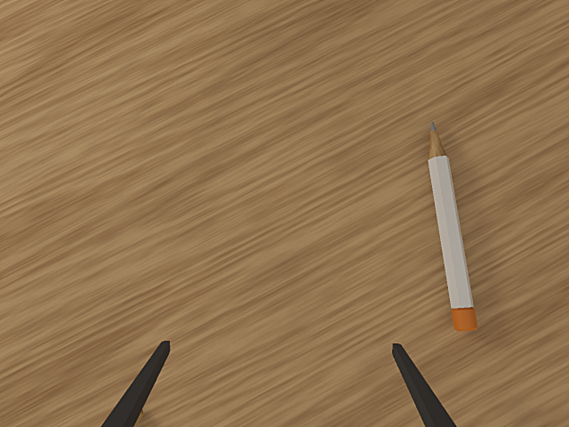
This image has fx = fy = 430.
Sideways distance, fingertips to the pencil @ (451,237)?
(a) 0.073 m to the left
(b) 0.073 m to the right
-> (b)
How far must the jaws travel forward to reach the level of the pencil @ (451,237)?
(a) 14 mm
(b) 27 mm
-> (b)
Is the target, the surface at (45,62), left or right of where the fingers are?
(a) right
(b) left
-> (b)
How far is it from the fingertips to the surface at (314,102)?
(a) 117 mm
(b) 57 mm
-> (a)
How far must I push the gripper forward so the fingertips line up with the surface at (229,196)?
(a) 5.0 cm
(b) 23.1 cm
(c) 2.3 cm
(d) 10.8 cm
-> (a)
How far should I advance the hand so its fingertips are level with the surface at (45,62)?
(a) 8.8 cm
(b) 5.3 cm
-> (a)
